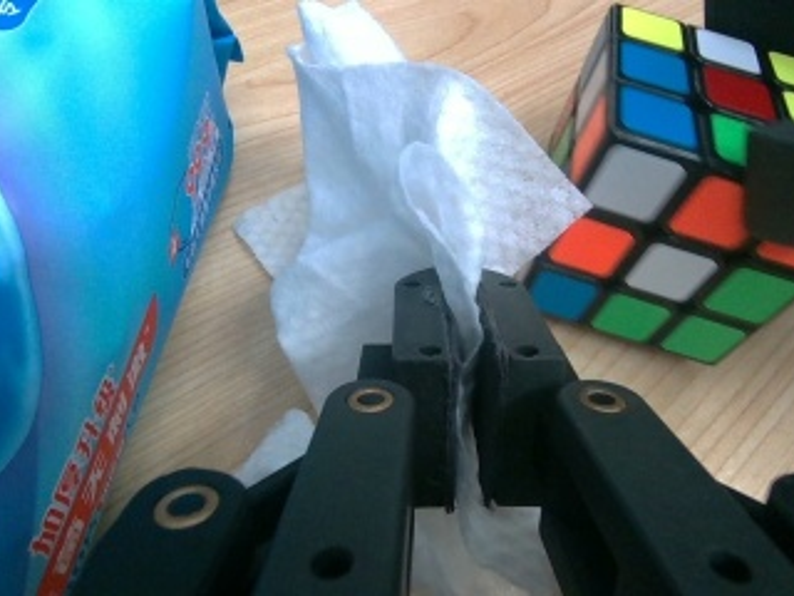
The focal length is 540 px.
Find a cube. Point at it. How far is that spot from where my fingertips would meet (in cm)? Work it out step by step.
Where the fingertips would meet: at (450, 334), depth ≈ 11.4 cm
Cube: at (658, 271), depth ≈ 12.1 cm
Forward = object depth - fingertip depth = 12.1 - 11.4 = 0.7 cm
Right of the fingertips ≈ 4.8 cm
Down from the fingertips ≈ -1.4 cm
Total distance = sqrt(forward^2 + right^2 + down^2) = sqrt(0.7^2 + 4.8^2 + (-1.4)^2) = 5.0 cm
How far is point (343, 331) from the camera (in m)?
0.091
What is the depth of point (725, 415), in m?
0.145
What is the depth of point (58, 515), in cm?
7.3
